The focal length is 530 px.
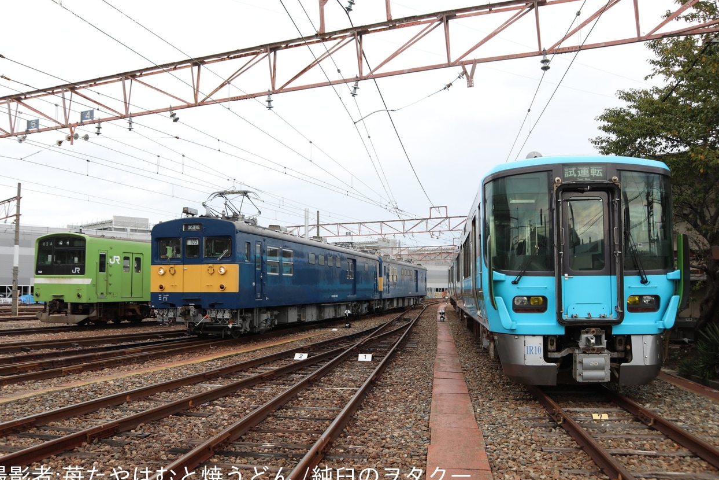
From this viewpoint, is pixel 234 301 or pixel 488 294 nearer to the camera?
pixel 488 294

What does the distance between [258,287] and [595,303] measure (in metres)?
8.95

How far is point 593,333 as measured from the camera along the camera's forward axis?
6068 mm

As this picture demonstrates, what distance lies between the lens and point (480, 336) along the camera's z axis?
12.6 m

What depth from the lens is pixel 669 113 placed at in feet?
35.6

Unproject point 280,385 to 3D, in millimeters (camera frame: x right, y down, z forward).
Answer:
(-1171, 2142, 7813)

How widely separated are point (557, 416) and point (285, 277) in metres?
10.2

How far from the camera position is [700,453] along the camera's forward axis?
450 cm

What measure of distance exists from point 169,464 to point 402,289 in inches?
1100

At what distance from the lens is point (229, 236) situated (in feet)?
40.8

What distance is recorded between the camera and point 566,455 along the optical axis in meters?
4.64

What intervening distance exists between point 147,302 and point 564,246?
16.1 m

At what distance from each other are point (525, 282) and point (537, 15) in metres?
4.85

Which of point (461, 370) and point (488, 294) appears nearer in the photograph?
point (488, 294)

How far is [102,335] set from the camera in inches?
584

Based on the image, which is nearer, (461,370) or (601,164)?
(601,164)

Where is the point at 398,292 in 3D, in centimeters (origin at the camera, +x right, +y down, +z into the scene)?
(226, 303, 3075)

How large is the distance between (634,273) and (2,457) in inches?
255

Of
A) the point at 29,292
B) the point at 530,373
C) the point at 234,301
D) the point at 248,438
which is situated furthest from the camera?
the point at 29,292

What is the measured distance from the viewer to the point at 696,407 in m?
6.21

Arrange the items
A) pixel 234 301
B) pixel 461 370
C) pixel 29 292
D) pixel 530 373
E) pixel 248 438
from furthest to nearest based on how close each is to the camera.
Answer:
pixel 29 292, pixel 234 301, pixel 461 370, pixel 530 373, pixel 248 438

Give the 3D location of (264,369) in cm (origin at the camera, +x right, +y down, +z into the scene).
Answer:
(-164, 222, 913)

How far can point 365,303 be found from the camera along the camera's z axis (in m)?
25.2
